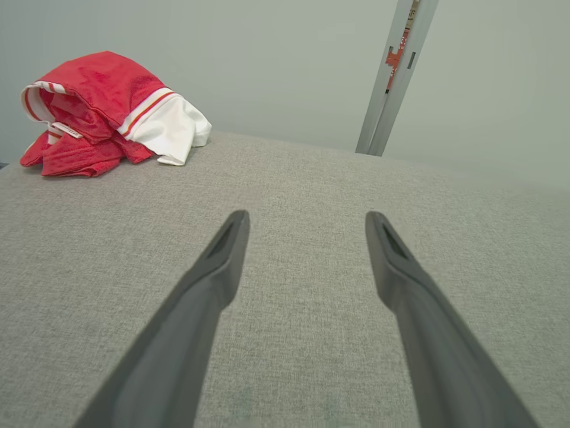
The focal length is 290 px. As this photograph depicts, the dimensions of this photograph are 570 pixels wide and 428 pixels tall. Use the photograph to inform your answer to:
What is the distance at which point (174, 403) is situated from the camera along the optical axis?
0.192 ft

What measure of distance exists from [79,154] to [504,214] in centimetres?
48.2

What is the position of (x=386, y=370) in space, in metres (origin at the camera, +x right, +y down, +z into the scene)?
(0.064, 0.099, 0.183)

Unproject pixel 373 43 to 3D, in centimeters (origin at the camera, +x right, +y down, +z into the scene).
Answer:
(19.2, -36.8, 60.2)

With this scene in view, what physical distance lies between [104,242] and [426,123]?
0.731 m

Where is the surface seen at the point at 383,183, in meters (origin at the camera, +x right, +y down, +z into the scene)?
(0.127, -0.039, 0.365)

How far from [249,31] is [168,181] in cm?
45.3

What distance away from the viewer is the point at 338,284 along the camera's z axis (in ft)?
0.745

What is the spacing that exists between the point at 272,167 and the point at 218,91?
411mm

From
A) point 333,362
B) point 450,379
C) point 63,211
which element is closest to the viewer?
point 450,379

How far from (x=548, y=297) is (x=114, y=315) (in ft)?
1.134

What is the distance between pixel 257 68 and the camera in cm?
63.8

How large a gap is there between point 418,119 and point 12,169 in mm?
762

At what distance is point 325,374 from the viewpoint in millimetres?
178

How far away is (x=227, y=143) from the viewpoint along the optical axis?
1.341 feet

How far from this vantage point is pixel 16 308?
0.605 ft

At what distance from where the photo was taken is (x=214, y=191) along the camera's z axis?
0.301 meters

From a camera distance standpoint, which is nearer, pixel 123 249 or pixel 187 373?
pixel 187 373

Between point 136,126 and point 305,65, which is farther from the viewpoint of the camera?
point 305,65

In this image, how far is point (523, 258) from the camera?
0.277 meters

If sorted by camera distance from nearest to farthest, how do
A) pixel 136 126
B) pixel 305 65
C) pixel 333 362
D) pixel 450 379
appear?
pixel 450 379
pixel 333 362
pixel 136 126
pixel 305 65

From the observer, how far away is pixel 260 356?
181 mm
